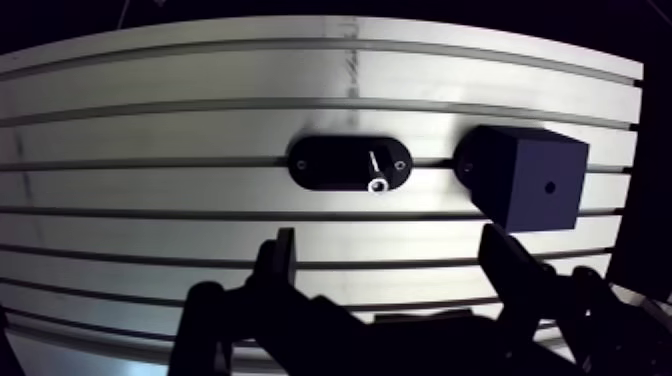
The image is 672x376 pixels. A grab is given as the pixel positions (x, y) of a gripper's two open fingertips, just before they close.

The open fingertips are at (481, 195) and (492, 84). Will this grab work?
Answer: No

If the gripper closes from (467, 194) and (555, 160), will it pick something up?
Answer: No

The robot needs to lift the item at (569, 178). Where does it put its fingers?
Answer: [[512, 226], [526, 123]]

